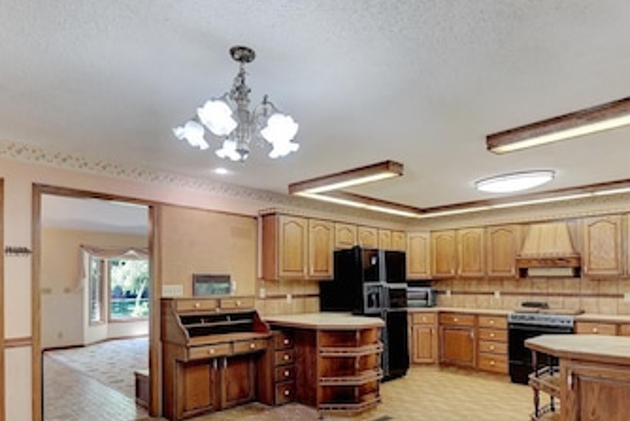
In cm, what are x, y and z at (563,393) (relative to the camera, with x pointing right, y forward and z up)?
(143, 236, -106)

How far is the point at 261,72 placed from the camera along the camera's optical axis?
99.0 inches

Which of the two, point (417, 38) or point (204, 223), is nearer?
point (417, 38)

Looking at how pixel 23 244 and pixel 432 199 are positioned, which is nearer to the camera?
pixel 23 244

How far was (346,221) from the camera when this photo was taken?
20.4 feet

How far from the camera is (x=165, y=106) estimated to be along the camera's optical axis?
3012 mm

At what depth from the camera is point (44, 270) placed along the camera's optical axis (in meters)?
8.88

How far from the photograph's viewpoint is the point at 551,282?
5901mm

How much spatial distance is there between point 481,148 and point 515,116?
0.75 metres

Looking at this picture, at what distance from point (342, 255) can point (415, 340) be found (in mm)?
1820

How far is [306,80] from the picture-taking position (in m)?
2.60

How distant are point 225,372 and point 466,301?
13.3 feet

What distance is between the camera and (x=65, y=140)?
377cm

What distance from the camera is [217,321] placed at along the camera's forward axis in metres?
4.64

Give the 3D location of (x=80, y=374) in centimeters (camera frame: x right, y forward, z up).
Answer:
(-331, 640, -239)

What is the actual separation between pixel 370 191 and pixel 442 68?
318cm

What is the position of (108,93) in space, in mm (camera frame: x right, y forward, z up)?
(-1170, 2862, 632)

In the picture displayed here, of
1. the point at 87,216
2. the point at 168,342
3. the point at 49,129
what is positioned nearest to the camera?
the point at 49,129

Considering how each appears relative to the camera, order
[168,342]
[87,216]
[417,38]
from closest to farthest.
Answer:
[417,38] → [168,342] → [87,216]

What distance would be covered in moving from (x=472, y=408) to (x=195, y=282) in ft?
10.3

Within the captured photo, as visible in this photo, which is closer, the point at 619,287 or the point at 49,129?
the point at 49,129

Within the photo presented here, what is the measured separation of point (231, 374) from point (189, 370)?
47cm

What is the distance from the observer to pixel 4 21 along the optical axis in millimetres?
2166
